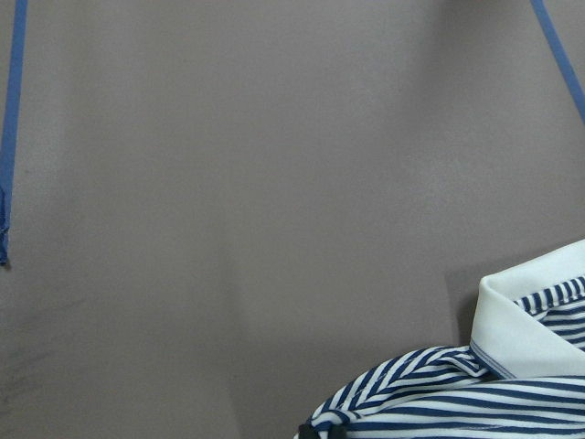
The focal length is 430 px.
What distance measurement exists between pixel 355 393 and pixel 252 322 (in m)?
0.069

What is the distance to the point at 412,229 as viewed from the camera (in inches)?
10.60

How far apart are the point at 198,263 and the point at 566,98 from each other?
0.926ft

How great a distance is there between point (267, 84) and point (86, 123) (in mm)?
128

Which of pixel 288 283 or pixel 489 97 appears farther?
pixel 489 97

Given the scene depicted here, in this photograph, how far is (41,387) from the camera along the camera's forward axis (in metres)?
0.234

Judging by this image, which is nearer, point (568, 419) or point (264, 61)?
point (568, 419)

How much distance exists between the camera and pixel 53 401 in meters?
0.232

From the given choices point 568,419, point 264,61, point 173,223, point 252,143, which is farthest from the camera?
point 264,61

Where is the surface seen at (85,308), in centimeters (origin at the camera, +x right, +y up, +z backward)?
(-12.2, -5.1, -24.9)

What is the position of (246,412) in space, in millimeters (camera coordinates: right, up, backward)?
(-25, -104, -232)

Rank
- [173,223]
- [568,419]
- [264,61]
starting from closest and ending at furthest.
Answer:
[568,419] < [173,223] < [264,61]

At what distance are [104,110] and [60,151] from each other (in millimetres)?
41

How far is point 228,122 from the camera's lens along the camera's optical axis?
0.966 ft

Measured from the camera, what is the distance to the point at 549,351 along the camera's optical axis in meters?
0.234

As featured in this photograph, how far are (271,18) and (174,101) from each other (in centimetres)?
10.1

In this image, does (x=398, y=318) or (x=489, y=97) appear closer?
(x=398, y=318)

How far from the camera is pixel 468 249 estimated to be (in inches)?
10.46

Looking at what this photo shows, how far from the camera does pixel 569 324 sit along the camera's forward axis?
0.807ft

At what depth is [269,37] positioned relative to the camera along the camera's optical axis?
1.049 ft

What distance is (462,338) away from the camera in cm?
24.9

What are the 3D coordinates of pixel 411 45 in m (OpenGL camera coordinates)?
(0.089, 0.133, -0.319)

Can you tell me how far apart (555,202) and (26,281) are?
33.5 cm
